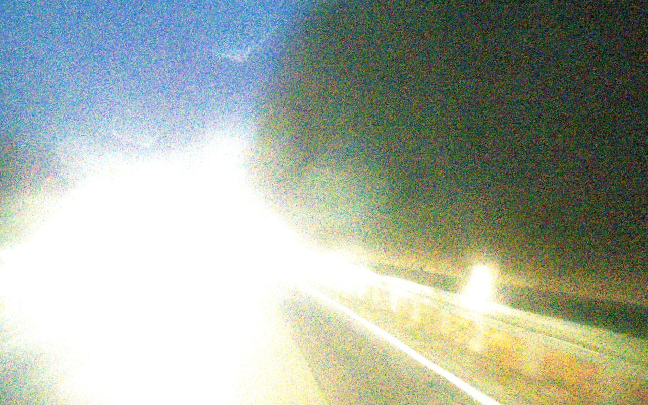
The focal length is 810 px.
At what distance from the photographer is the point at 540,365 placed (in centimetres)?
961

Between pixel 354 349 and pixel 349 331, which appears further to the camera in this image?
pixel 349 331

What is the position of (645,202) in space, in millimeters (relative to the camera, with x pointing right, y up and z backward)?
(4772, -3, -12411)

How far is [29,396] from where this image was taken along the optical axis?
7.59 meters

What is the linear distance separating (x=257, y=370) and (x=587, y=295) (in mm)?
4530

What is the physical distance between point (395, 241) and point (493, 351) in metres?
16.0

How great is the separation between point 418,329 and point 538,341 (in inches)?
177

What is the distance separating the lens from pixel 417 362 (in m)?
10.3

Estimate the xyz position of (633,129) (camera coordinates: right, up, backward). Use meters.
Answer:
(6.24, 1.39, -16.88)

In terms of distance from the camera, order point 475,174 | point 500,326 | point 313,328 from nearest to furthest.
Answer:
point 500,326 → point 313,328 → point 475,174

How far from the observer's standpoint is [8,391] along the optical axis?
306 inches

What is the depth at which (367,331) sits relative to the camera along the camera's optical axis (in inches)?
526

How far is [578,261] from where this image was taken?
1184cm

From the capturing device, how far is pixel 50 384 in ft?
27.3

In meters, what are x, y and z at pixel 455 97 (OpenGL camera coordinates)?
(4.61, 3.52, -29.10)

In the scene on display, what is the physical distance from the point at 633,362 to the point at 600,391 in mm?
1137

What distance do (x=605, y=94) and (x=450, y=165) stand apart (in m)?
11.4

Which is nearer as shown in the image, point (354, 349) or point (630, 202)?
point (354, 349)

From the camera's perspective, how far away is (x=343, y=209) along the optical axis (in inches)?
1883

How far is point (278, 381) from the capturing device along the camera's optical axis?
338 inches

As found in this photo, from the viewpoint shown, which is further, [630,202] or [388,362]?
[630,202]

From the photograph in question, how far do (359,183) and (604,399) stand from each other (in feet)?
128

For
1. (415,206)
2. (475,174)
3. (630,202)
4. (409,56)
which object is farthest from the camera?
(415,206)
